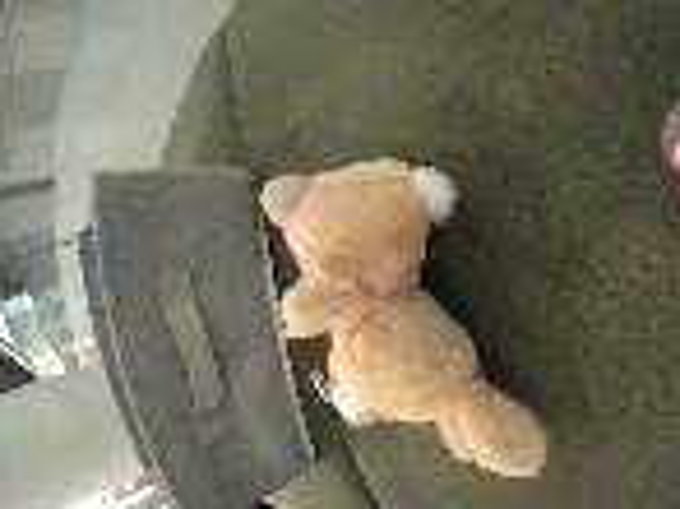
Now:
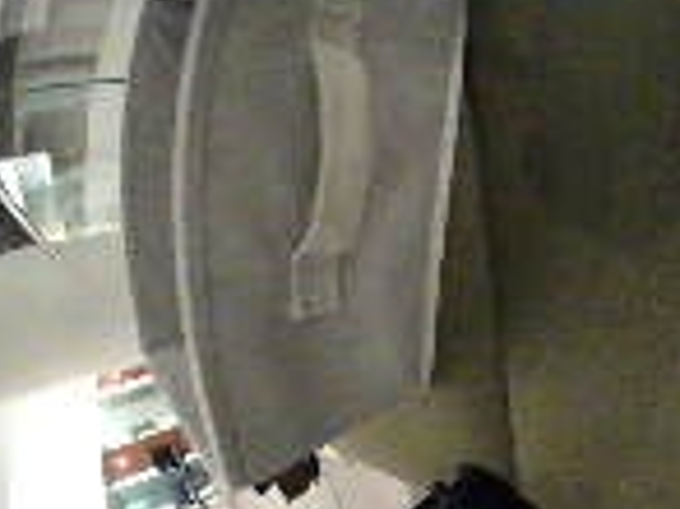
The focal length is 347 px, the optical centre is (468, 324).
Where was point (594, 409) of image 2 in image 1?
[390, 465]
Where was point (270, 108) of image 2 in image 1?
[160, 352]
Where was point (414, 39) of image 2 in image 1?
[227, 266]
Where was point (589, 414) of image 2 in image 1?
[389, 468]
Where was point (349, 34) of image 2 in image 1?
[185, 292]
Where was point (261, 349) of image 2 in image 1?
[193, 463]
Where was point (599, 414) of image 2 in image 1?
[393, 468]
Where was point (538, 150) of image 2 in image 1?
hidden
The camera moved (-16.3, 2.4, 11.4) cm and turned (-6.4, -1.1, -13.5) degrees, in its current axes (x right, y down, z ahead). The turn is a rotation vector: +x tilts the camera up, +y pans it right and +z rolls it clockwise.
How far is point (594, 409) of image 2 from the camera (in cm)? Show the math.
In image 1: (390, 465)
Lens distortion: too large to triangulate
Depth ≈ 19.6 cm
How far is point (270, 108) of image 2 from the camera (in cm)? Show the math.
In image 1: (160, 352)
Lens distortion: too large to triangulate
Depth ≈ 11.1 cm
